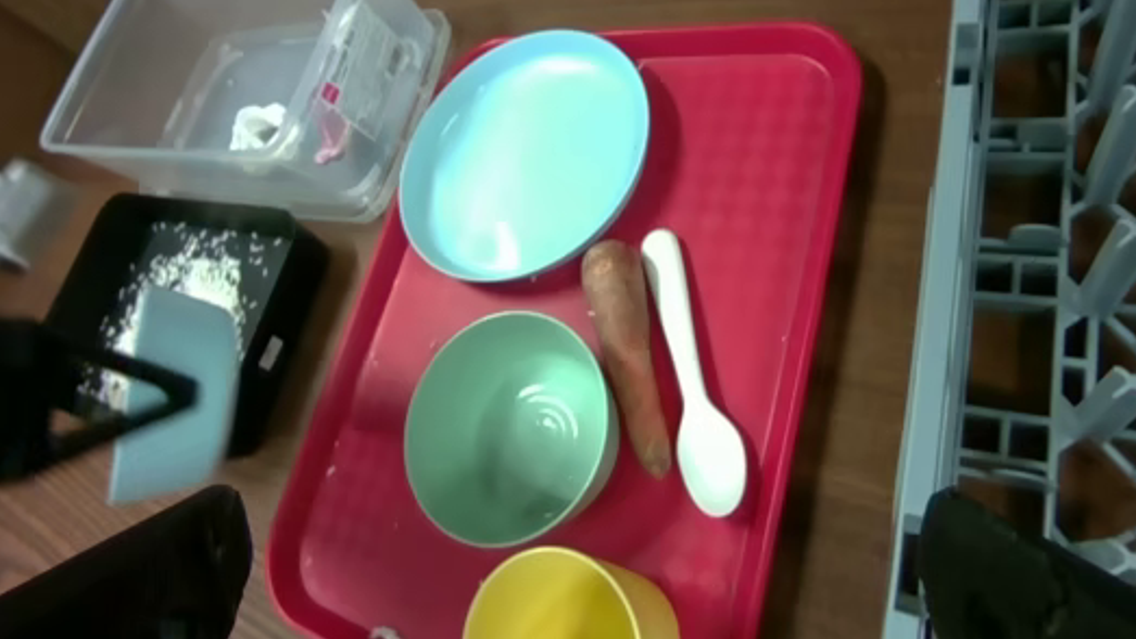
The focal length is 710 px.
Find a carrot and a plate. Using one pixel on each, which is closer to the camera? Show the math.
Carrot: at (613, 268), depth ≈ 38.1 cm
Plate: at (531, 138), depth ≈ 48.0 cm
Depths: 38.1 < 48.0
Answer: carrot
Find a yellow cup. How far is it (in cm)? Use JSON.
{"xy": [563, 605], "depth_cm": 32.4}
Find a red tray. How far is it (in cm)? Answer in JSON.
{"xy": [752, 83], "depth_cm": 42.3}
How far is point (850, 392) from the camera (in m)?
0.338
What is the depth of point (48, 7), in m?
0.828
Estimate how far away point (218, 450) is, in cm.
35.4
